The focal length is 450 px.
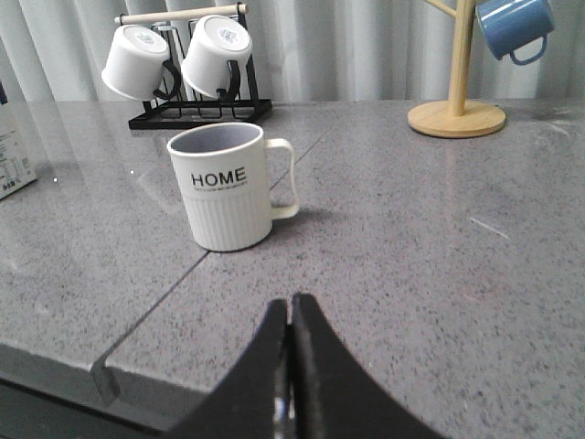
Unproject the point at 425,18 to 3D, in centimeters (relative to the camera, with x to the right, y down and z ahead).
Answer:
(21.6, -30.3, 72.3)

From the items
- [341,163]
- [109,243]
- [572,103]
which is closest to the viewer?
[109,243]

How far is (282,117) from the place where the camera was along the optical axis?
2.488 feet

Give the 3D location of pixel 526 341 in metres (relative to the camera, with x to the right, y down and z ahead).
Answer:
(0.142, 0.080, 0.274)

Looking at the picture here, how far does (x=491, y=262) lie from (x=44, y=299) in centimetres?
35.5

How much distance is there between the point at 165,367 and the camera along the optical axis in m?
0.29

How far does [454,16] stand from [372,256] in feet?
1.17

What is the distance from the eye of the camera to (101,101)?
3.470 feet

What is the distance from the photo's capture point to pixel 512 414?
0.762ft

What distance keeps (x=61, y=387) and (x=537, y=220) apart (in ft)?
1.30

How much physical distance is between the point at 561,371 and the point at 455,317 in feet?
0.21

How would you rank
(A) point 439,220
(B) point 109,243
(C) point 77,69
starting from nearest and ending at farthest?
(A) point 439,220 < (B) point 109,243 < (C) point 77,69

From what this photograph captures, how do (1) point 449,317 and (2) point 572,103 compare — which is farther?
(2) point 572,103

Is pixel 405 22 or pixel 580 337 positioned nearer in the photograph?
pixel 580 337

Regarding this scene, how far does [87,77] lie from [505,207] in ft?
3.16

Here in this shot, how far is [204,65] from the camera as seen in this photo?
656mm

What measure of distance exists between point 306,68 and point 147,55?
0.908 feet

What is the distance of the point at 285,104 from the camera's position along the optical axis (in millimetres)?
829

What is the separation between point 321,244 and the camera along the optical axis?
39.4cm

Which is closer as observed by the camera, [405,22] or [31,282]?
[31,282]

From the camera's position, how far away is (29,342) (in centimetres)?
32.2

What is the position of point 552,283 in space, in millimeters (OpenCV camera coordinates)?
(183, 52, 317)

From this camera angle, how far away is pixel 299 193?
0.49m
